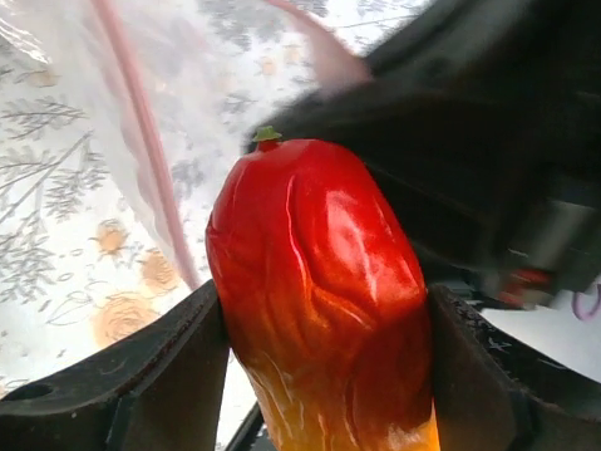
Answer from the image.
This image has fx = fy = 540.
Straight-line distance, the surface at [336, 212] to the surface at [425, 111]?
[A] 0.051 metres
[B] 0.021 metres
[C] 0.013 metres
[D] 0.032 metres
D
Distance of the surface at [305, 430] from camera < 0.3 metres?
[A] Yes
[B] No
A
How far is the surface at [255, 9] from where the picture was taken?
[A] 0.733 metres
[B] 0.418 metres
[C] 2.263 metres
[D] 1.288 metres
B
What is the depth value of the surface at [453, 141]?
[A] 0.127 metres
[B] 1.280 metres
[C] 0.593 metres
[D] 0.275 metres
A
